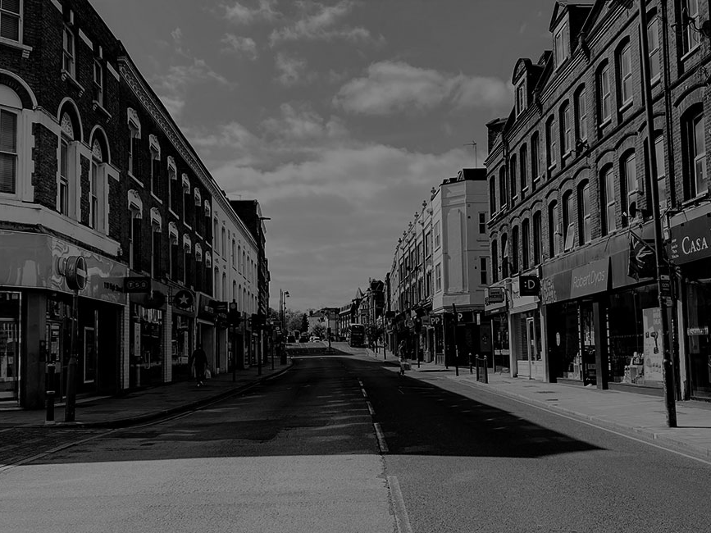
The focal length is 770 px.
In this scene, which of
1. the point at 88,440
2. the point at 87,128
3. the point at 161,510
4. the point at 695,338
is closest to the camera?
the point at 161,510

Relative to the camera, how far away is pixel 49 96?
783 inches

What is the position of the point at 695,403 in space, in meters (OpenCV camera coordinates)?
(8.10, 3.26, 18.12)

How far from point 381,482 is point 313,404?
11.8 m

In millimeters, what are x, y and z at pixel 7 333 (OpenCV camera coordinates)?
(-8533, 1641, 18926)

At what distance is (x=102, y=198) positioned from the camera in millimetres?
24167

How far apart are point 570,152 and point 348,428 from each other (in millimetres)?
16499

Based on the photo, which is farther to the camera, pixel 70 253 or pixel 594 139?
pixel 594 139

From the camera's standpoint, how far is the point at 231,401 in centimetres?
2346

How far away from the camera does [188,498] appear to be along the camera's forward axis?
816 centimetres

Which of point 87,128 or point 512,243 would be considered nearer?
point 87,128

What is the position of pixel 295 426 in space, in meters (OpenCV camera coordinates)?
(-1.17, 3.14, 15.01)

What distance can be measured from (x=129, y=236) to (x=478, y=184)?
29.1 metres

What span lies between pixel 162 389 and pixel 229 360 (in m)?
21.6

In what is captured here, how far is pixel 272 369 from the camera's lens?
172 ft

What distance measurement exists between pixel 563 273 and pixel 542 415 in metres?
11.2

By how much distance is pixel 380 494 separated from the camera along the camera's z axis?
321 inches

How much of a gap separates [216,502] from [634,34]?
1899 centimetres

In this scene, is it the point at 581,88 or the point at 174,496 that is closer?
the point at 174,496

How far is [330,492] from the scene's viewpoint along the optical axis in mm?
8326

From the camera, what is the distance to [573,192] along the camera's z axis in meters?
26.6

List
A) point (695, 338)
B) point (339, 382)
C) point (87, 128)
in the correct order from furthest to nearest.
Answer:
point (339, 382) → point (87, 128) → point (695, 338)

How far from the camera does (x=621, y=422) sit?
47.2 ft
